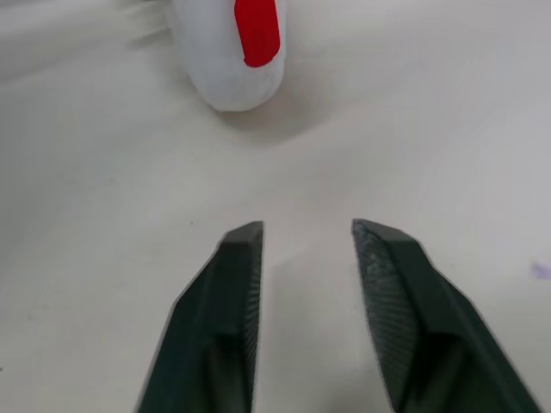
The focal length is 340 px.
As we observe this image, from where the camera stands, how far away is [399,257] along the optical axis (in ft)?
0.23

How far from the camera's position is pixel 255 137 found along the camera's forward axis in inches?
6.35

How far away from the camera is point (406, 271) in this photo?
0.219 feet

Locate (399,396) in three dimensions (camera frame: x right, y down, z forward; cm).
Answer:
(2.5, 3.9, 6.9)

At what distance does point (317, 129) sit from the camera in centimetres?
15.9

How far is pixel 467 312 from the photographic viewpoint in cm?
6.3

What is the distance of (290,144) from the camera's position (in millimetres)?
155

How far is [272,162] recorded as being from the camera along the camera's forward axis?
14.9 centimetres

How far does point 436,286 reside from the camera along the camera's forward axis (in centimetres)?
6.4

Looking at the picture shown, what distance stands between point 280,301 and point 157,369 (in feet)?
0.10

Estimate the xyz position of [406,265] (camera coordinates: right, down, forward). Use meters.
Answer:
(0.026, 0.012, 0.068)

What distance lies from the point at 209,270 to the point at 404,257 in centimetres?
4.1

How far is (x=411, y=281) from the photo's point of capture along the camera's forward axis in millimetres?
64

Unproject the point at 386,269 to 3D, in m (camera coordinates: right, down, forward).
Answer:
(0.024, 0.013, 0.072)
